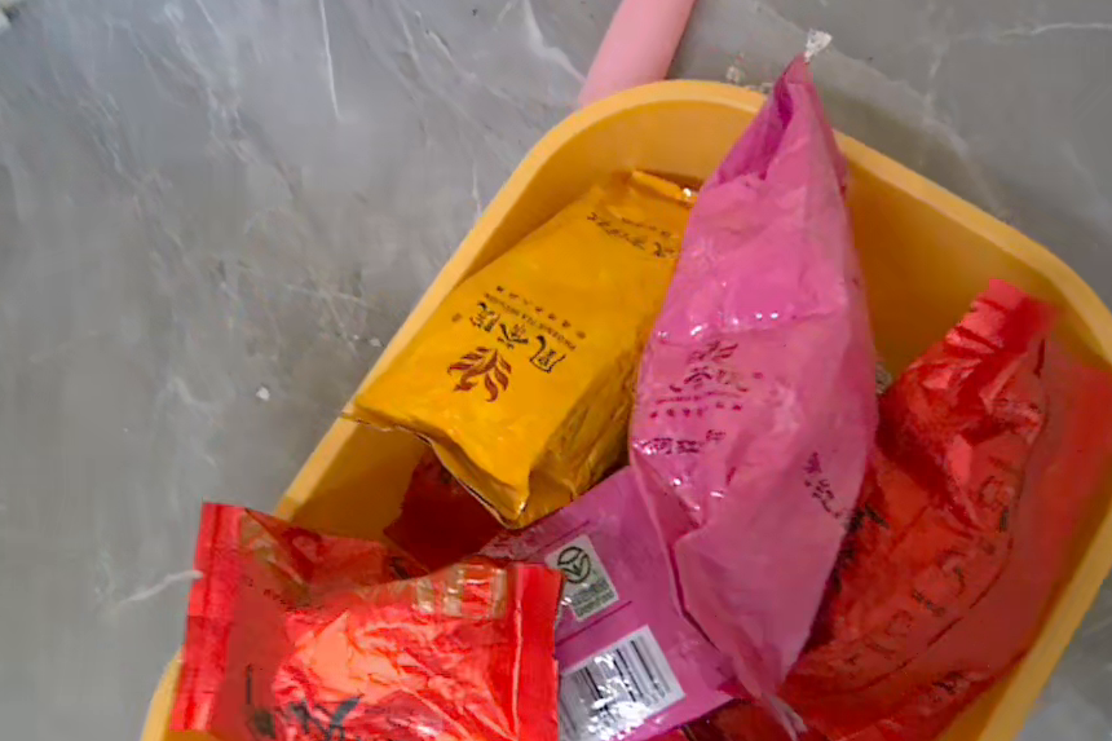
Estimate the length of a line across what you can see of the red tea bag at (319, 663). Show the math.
True size ~ 8.9 cm
Edges: (186, 637), (555, 710)
Size in the image = sqrt((555 - 186)**2 + (710 - 637)**2) = 376 px
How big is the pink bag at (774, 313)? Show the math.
True size ~ 11.2 cm
Edges: (707, 635), (819, 101)
Size in the image = sqrt((819 - 707)**2 + (635 - 101)**2) = 546 px
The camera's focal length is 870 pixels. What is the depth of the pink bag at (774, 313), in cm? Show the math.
Distance from the camera = focal length * true size / size in the image = 870 * 11.2 / 546 = 17.8 cm
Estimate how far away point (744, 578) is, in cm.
15.8
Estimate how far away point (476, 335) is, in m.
0.208
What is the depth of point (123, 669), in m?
0.288
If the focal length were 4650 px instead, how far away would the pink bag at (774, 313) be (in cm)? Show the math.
Distance from the camera = focal length * true size / size in the image = 4650 * 11.2 / 546 = 95.4 cm
